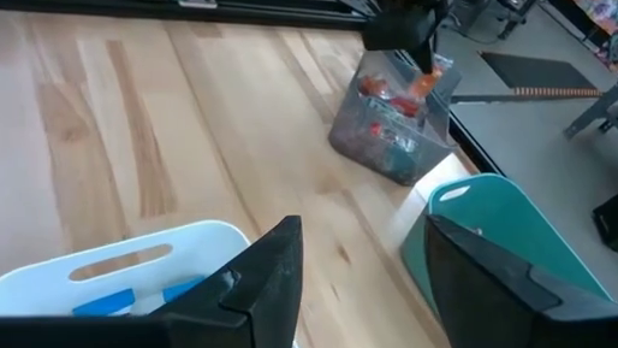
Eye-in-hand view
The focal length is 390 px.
[INFO] three-part end effector move to the white bin seen at (33, 292): 17.1 centimetres left, then 7.7 centimetres down, then 7.2 centimetres forward
[INFO] the teal plastic bin seen at (481, 201) horizontal side vs hand: right
[INFO] the teal plastic bin seen at (481, 201) ahead of fingertips along the gripper's axis: 29.7 centimetres
